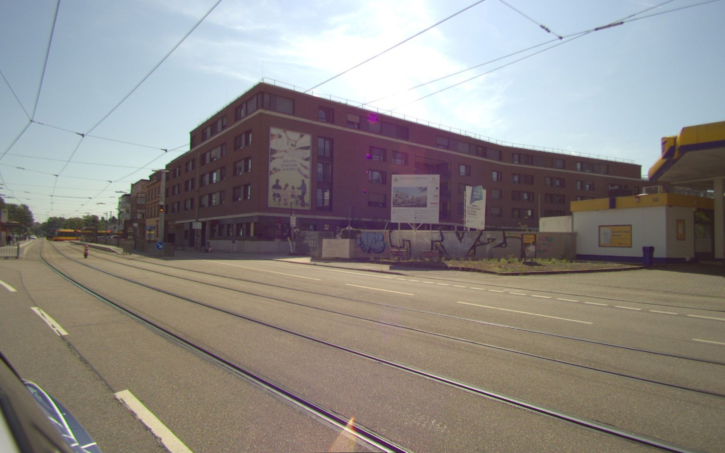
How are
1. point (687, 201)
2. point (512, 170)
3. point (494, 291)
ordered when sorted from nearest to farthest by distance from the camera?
point (494, 291)
point (687, 201)
point (512, 170)

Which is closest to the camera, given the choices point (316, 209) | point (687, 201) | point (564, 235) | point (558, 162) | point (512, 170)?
point (687, 201)

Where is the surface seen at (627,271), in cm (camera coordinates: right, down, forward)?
(1249, 211, 1744)

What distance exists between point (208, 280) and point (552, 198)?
67.6m

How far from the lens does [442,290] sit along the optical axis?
11786mm

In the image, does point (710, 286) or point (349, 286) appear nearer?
point (349, 286)

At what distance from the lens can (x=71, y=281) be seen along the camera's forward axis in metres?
12.6

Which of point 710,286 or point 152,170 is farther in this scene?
point 152,170

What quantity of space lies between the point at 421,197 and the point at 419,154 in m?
30.0

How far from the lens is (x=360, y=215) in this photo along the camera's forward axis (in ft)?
152

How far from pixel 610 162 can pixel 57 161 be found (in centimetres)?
8646

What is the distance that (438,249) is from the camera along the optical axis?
24.4 meters

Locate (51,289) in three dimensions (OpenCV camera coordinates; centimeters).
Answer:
(-846, 173, 1045)

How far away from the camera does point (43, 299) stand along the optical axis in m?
8.73

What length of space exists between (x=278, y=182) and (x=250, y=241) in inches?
269

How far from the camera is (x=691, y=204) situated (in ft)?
64.1

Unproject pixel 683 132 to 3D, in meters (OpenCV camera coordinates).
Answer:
(12.04, -3.32, 13.87)

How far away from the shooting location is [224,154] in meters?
47.1

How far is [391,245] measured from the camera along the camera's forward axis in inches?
987

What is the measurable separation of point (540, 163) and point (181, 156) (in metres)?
64.5

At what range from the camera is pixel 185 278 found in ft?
45.4

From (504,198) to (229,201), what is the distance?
4396cm
